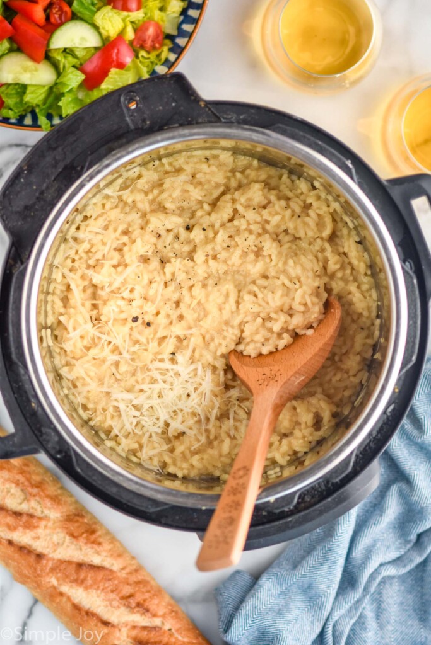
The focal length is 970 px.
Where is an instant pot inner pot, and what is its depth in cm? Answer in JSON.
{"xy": [130, 462], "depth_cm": 65.0}
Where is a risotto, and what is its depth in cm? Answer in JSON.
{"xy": [204, 306], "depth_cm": 64.5}
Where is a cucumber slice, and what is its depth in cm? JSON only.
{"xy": [75, 35], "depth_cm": 68.3}
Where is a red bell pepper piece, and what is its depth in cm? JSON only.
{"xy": [106, 62], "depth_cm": 68.5}
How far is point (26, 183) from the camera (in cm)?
61.4
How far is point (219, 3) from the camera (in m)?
0.726
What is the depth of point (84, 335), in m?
0.648
